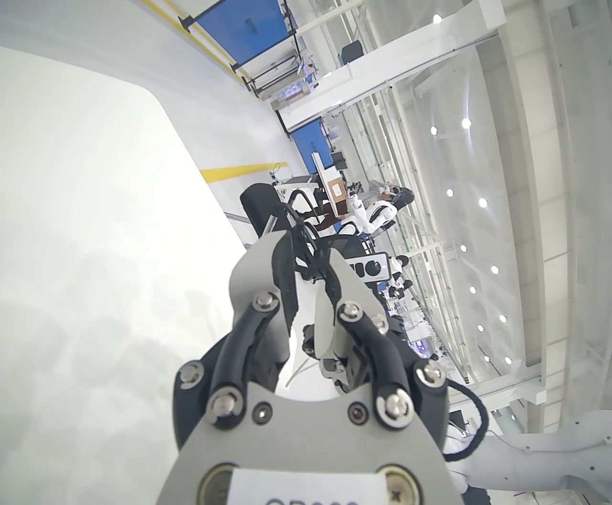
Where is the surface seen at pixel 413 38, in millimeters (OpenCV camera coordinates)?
(1618, -3415, 3418)

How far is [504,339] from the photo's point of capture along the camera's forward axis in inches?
202.08

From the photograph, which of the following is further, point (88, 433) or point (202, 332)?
point (202, 332)

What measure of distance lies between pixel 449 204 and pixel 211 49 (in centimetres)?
548.3

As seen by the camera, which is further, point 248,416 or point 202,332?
point 202,332

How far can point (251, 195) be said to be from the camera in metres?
1.04

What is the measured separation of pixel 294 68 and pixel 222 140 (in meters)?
3.07

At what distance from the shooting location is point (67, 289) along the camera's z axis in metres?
0.18

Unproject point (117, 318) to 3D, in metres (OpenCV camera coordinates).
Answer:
(-0.185, 0.063, 0.210)

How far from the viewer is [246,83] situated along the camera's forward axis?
12.445ft

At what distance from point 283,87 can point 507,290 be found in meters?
6.25

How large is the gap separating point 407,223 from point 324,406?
20.865ft

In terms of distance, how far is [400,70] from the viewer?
12.054 ft

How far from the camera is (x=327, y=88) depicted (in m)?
4.14

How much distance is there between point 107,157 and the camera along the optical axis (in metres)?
0.26

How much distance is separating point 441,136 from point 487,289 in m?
3.62

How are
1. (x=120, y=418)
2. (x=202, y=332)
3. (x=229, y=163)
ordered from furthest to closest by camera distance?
(x=229, y=163), (x=202, y=332), (x=120, y=418)

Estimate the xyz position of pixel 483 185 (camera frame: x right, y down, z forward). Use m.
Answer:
(3.313, -1.302, 4.294)

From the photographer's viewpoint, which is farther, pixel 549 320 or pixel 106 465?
pixel 549 320

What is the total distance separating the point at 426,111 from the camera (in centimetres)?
488.8

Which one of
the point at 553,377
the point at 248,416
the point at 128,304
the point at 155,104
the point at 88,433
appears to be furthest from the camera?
the point at 553,377

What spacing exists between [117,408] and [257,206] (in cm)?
92.0

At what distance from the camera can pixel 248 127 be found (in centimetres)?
317.6
